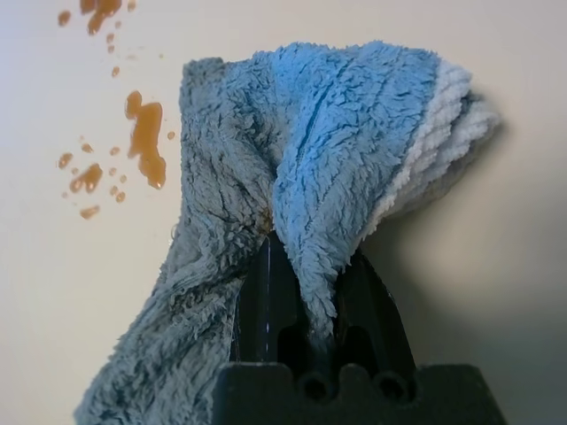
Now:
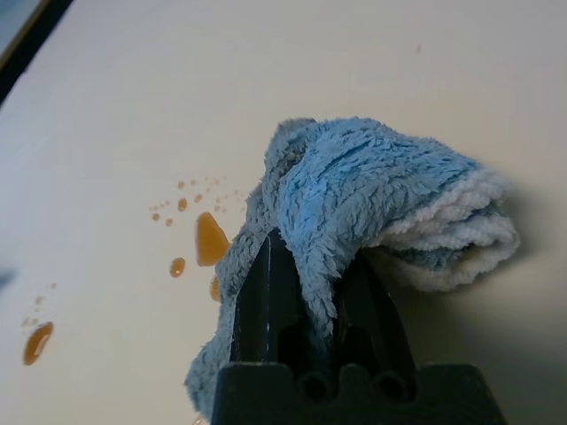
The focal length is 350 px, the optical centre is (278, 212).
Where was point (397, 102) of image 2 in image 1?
out of view
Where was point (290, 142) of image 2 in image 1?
moved
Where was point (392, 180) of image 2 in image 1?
moved
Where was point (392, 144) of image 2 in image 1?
moved
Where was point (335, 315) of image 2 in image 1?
on the gripper
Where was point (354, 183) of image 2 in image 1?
moved
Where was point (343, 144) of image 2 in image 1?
moved
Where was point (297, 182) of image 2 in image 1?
moved
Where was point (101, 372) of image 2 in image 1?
out of view
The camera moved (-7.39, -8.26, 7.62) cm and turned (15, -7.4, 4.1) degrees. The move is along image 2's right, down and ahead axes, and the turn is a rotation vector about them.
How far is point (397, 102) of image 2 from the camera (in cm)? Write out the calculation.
In image 1: out of view, so can't triangulate
Estimated depth ≈ 17.9 cm
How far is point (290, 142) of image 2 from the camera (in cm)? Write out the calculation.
In image 1: it moved, so can't triangulate
Estimated depth ≈ 12.1 cm
